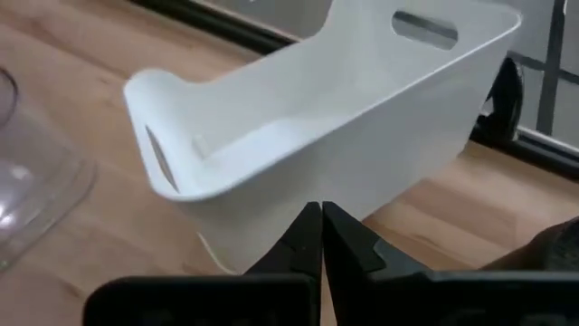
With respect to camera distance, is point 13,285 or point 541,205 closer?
point 13,285

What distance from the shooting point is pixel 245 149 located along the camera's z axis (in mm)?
270

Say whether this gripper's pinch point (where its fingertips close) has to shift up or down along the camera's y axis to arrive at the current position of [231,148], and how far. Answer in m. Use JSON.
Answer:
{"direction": "up", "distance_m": 0.033}

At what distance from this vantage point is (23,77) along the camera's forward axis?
0.302 meters

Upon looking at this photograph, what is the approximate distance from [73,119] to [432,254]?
359 mm

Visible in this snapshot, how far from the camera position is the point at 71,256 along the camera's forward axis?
0.767 feet

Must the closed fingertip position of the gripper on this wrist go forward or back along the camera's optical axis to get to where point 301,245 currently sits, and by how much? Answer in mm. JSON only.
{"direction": "back", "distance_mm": 40}

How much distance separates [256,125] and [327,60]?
0.093 m

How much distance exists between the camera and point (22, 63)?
0.308 m

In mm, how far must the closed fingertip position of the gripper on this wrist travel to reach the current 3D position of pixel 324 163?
44

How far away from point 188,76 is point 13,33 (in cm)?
20.6

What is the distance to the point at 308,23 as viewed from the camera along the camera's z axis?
1.145 feet

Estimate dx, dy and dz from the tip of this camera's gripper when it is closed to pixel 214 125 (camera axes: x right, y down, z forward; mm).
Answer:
(-81, -52, 152)

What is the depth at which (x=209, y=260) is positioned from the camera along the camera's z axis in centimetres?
23.9

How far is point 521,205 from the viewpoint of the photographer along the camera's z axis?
10.85 inches

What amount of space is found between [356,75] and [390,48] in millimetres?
40

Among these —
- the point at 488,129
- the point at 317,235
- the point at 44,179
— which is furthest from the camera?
the point at 488,129

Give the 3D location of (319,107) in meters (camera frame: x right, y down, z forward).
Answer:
(0.025, -0.055, 0.291)

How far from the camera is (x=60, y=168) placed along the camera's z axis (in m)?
0.263

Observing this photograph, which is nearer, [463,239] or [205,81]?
[463,239]

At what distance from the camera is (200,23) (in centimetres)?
34.4

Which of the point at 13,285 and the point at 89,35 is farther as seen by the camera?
the point at 89,35

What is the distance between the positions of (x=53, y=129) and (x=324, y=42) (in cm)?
27.2

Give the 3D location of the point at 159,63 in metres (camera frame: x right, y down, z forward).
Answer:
(-0.148, -0.109, 0.319)

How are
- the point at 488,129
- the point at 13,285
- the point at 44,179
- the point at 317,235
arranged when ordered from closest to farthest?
the point at 317,235
the point at 13,285
the point at 44,179
the point at 488,129

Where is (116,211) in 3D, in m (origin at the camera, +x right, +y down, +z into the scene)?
(-0.154, 0.042, 0.251)

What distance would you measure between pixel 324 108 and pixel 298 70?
1.77 inches
